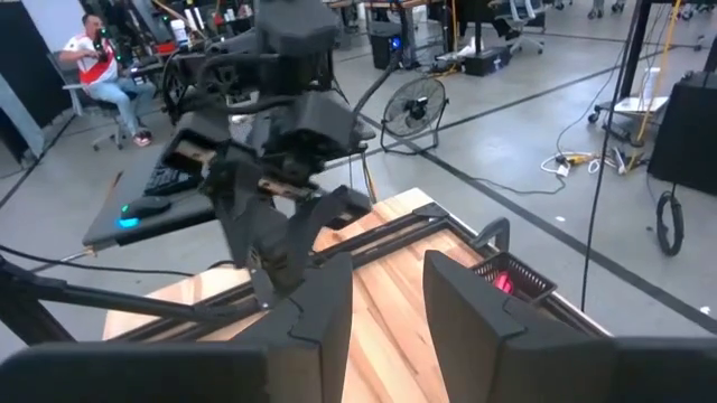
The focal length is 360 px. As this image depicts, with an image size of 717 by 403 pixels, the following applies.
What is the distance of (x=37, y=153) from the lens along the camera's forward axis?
4625 mm

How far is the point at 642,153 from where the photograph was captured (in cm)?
234.3

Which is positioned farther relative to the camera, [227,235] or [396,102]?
[396,102]

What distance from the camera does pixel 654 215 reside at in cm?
193.7

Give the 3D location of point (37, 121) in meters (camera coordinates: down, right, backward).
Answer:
(-1.103, -4.224, -4.769)

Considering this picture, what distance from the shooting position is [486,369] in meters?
0.068

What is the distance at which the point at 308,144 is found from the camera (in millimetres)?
303

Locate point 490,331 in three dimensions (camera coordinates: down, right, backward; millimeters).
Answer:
(23, 24, -65)

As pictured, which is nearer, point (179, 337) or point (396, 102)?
point (179, 337)

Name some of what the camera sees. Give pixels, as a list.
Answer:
- person (95, 67)

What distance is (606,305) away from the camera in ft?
5.024

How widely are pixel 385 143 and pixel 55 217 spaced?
2.982 metres

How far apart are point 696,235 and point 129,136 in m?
5.466

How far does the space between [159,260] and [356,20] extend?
5.991 meters

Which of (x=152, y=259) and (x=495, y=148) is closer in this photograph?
(x=152, y=259)

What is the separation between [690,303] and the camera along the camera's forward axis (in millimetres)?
1473

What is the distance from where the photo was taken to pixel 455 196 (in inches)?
95.11

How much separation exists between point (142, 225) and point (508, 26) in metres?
5.390
